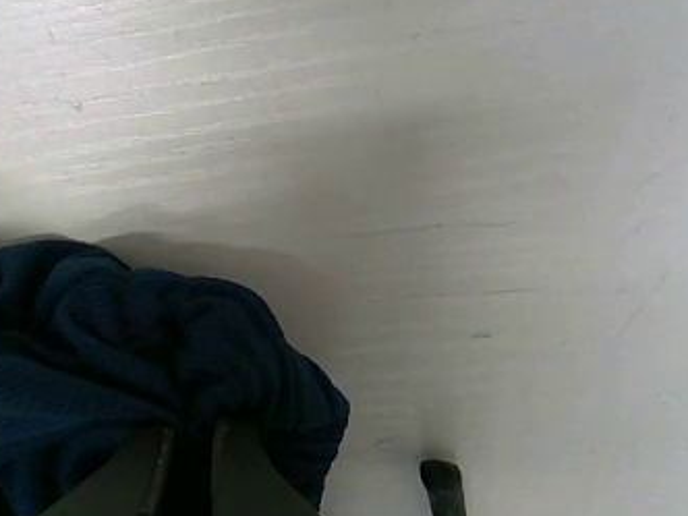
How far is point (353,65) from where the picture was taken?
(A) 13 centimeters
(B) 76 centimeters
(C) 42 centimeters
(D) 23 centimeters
(A) 13 centimeters
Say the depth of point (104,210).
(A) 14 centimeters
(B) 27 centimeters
(A) 14 centimeters
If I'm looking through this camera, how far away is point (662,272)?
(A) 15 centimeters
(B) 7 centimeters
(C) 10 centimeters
(A) 15 centimeters
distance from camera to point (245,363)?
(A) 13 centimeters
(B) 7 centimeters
(A) 13 centimeters
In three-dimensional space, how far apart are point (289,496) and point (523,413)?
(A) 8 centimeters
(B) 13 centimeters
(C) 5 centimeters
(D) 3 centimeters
(A) 8 centimeters
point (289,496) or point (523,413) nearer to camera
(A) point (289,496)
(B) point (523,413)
(A) point (289,496)
